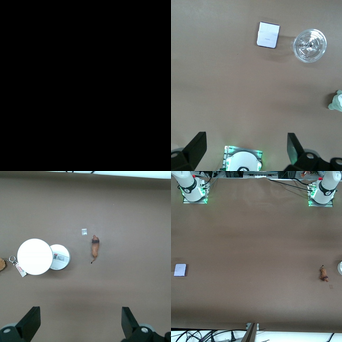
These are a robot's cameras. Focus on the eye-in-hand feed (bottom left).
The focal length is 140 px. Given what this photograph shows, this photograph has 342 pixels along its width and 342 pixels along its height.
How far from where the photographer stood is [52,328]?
0.671 m

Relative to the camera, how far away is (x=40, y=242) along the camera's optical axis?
0.445 m

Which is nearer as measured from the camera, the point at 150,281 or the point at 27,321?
the point at 27,321

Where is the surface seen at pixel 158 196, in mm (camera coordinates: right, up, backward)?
(352, 293, -656)

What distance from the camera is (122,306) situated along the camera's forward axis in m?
0.662

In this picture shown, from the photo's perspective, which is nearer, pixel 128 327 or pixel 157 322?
pixel 128 327

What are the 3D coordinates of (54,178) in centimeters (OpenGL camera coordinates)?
(-14.8, 37.4, -66.8)

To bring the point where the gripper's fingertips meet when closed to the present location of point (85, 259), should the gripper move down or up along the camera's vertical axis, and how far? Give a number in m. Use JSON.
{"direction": "up", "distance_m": 0.051}

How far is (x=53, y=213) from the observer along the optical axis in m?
0.669

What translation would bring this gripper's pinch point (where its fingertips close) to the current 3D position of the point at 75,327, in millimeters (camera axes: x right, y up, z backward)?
(-46, -284, -504)

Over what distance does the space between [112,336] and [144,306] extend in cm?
21.2

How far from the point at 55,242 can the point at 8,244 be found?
22.8cm

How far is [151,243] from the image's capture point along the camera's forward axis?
658 mm

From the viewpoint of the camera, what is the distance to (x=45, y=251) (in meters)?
0.445

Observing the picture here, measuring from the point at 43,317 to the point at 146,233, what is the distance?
2.109 ft

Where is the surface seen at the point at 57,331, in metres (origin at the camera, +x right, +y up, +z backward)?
(-0.136, -0.368, -0.670)

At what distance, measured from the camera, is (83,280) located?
667mm

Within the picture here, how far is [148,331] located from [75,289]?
586 millimetres

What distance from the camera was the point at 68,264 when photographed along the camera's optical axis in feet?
2.193

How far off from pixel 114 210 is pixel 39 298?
0.563 m

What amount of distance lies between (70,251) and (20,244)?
0.803 feet

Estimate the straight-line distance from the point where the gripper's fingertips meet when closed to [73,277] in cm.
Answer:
50.8

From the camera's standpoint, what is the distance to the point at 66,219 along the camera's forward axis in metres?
0.668

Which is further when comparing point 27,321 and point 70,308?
point 70,308

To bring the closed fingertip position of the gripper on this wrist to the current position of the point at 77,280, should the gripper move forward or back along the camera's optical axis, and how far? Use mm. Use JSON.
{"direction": "forward", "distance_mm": 504}
